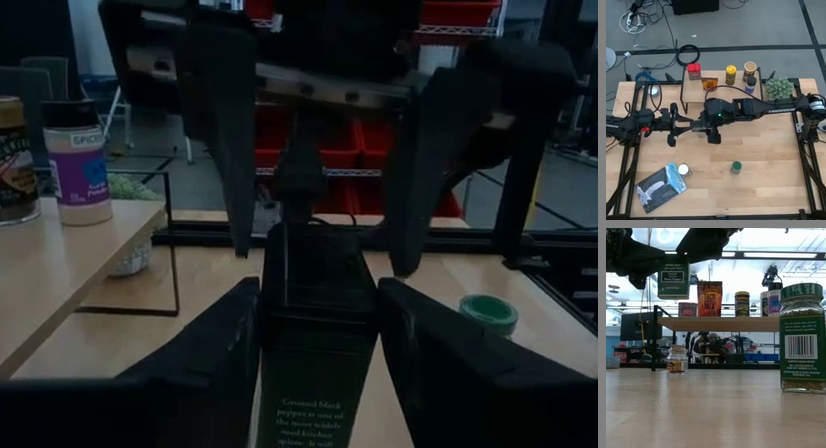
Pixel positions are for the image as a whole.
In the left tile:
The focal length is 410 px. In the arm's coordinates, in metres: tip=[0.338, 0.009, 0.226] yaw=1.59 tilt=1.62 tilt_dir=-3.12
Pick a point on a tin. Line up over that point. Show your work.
Tin: pixel (315, 343)
Spot straight below the gripper: (325, 298)
Gap right in the image ≈ -0.003 m
Gap up in the image ≈ -0.015 m
Image right, in the arm's axes = (cos(yaw), sin(yaw)) = (cos(1.59), sin(1.59)) = (-0.019, 1.000)
Image up, in the arm's axes = (-sin(yaw), cos(yaw)) = (-1.000, -0.019)
Move = gap right × image right + gap up × image up = -0.003 × (-0.019, 1.000) + (-0.015) × (-1.000, -0.019) = (0.015, -0.003) m
Target = tip + move = (0.338, 0.009) + (0.015, -0.003) = (0.353, 0.006) m
Distance to move = √(0.015² + (-0.003)²) = 0.015 m
Lined up already (within 0.02 m)? 0.015 < 0.02, so yes
